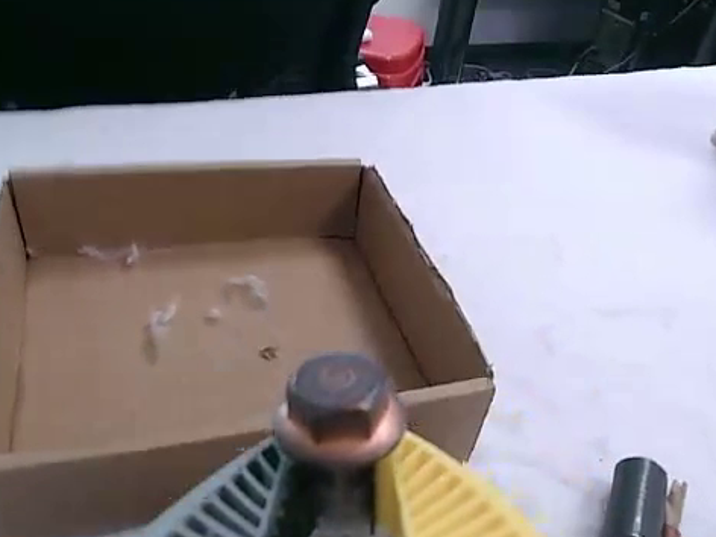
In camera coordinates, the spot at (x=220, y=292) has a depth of 0.302 meters.
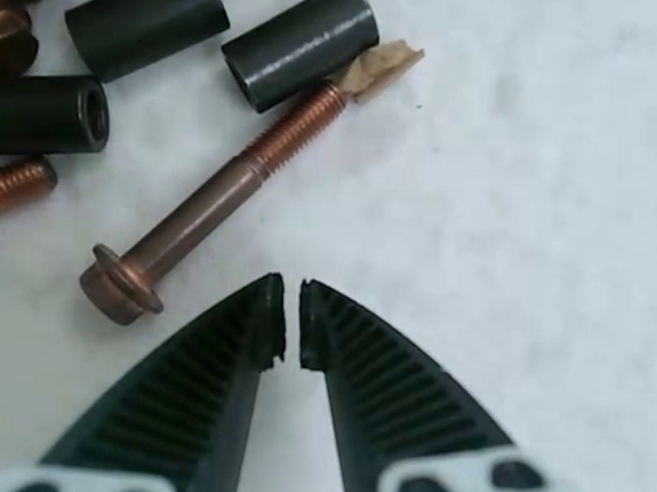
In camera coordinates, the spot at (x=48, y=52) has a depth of 0.152 meters.
